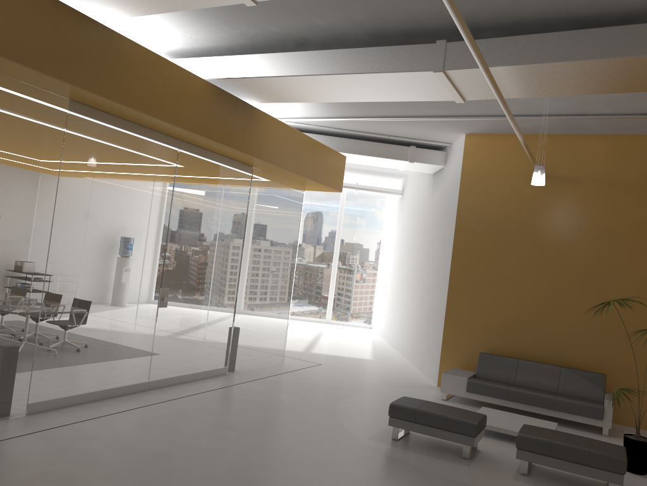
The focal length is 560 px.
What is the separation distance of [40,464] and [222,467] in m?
1.48

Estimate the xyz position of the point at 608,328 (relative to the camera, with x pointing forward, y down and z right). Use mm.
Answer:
(8752, 1327, 4446)

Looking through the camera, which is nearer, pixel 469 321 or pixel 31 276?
pixel 31 276

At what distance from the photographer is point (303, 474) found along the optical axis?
505 centimetres

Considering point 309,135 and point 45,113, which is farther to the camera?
point 309,135

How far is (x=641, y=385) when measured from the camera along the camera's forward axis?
848 centimetres

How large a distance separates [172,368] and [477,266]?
534 cm

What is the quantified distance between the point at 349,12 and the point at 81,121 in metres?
3.07

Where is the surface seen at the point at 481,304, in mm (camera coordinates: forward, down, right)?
(9638, 1049, 2723)

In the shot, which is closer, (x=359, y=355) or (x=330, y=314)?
(x=359, y=355)

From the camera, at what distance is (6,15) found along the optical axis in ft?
15.3

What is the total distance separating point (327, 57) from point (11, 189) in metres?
3.57

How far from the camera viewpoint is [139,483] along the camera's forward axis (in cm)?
445

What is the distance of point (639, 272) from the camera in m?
8.62

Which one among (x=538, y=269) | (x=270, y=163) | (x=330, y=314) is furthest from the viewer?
(x=330, y=314)

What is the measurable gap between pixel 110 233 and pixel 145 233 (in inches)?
21.8

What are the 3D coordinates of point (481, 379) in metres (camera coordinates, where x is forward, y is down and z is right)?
(8.82, 2.14, 2.48)

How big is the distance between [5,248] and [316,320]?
1296cm

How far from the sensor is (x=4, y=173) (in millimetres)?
5291

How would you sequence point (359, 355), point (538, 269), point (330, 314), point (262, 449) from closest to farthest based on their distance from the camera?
1. point (262, 449)
2. point (538, 269)
3. point (359, 355)
4. point (330, 314)

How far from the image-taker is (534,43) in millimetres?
5361

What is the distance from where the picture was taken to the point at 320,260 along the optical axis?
17897mm

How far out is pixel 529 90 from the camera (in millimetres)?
6087
